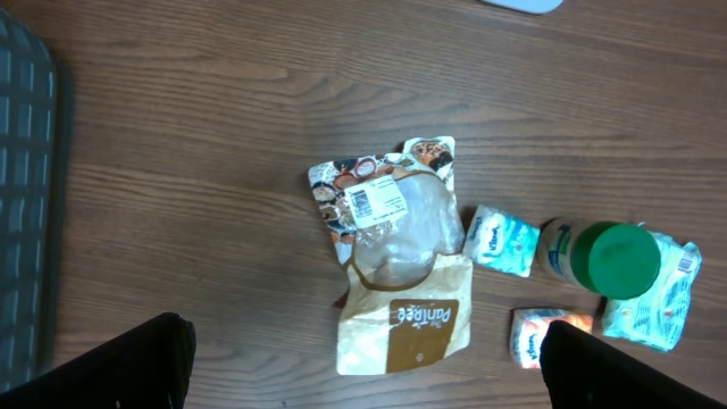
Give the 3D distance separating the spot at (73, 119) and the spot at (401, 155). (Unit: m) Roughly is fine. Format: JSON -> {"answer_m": 0.32}
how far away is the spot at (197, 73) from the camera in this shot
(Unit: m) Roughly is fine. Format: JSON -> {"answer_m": 0.36}
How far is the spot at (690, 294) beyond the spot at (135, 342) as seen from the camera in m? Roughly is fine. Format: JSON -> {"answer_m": 0.30}
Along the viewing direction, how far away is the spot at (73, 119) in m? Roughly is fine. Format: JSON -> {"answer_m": 0.35}
